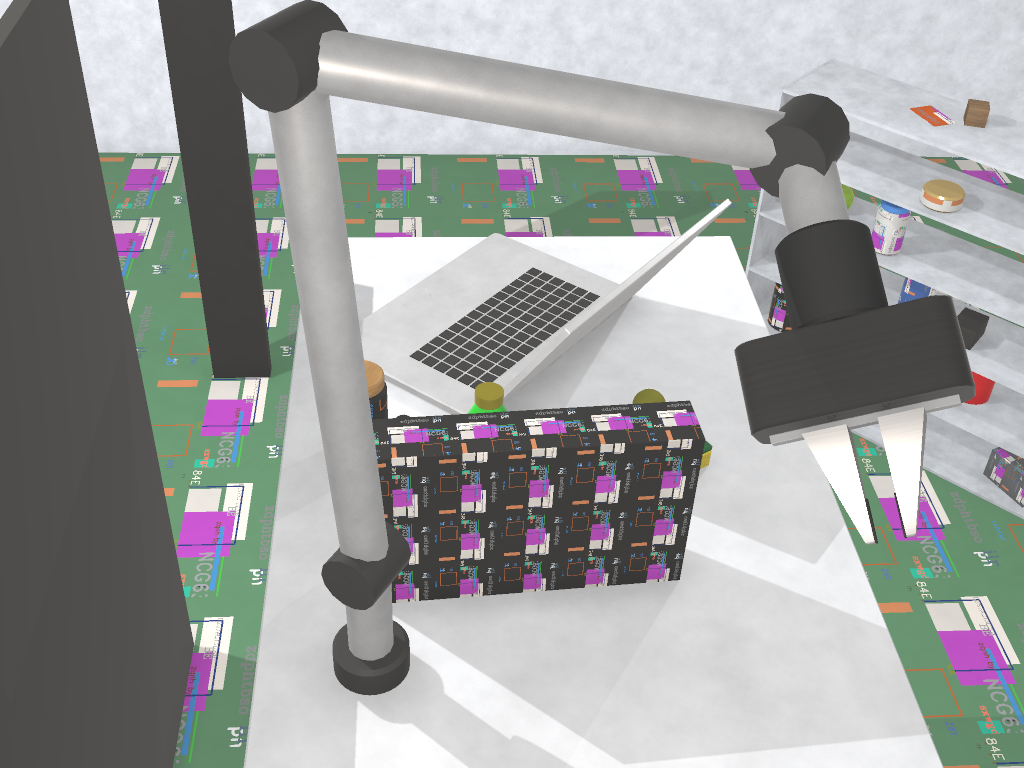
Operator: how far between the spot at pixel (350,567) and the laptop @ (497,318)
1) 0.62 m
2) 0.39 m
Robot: 1
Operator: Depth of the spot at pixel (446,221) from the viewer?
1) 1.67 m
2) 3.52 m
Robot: 2
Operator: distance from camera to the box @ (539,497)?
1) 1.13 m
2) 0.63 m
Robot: 1
